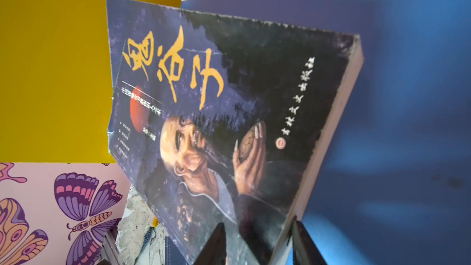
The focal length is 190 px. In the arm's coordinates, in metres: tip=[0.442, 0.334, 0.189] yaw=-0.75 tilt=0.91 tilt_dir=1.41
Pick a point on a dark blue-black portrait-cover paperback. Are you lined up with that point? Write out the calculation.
Dark blue-black portrait-cover paperback: at (226, 137)
Where the gripper would land, going straight down: (255, 233)
Offset right in the image: about -0.014 m
Offset up in the image: about 0.047 m
Image right, in the arm's axes = (cos(yaw), sin(yaw)) = (cos(-0.75), sin(-0.75)) = (0.732, -0.682)
Image up, in the arm's axes = (-sin(yaw), cos(yaw)) = (0.682, 0.732)
Move = offset right * image right + offset up * image up = -0.014 * (0.732, -0.682) + 0.047 * (0.682, 0.732) = (0.022, 0.044) m
Goal = tip + move = (0.442, 0.334) + (0.022, 0.044) = (0.464, 0.378) m
Length of the move = sqrt(0.022^2 + 0.044^2) = 0.049 m
Lined up (within 0.02 m)? 0.049 >= 0.02, so no
